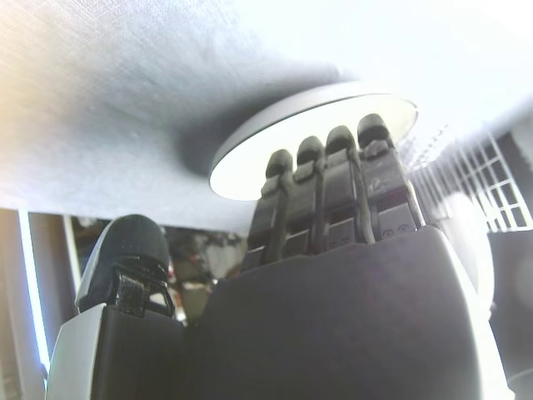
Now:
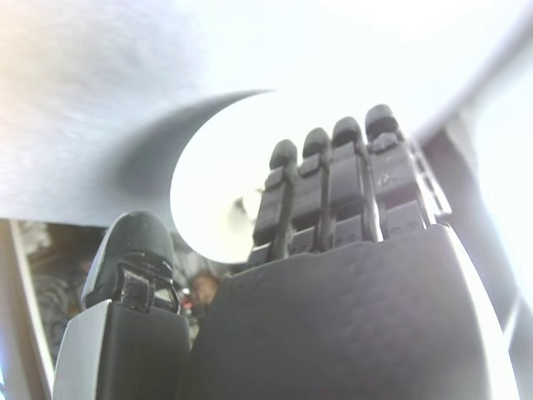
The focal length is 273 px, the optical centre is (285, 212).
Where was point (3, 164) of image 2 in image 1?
[64, 163]
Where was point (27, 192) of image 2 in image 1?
[84, 190]
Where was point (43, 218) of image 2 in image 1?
[95, 214]
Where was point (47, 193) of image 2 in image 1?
[102, 191]
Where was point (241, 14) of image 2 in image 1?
out of view
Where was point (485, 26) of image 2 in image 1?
out of view
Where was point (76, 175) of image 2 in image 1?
[132, 174]
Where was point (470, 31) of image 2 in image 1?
out of view
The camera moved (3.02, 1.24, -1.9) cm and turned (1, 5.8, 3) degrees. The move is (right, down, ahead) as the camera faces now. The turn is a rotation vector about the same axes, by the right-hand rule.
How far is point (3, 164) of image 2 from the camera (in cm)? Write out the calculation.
Same point in image 1: (64, 163)
Lens distortion: too large to triangulate
Estimated depth ≈ 20.3 cm
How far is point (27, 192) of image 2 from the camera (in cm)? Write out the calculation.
Same point in image 1: (84, 190)
Lens distortion: small
With the camera's turn undone = (84, 190) rotated by (-1, -5.8, -3) degrees = (37, 205)
Parallax in y = 205 − 192 = 13 px
Pixels from centre = 205 − 212 = -7 px
Depth = (focal length × move down − pixels from centre × move ahead) ÷ parallax = (273 × 1.24 − (-7) × (-1.9)) ÷ 13 = (338.52 − 13.3) ÷ 13 = 325.22 ÷ 13 = 25.0 cm
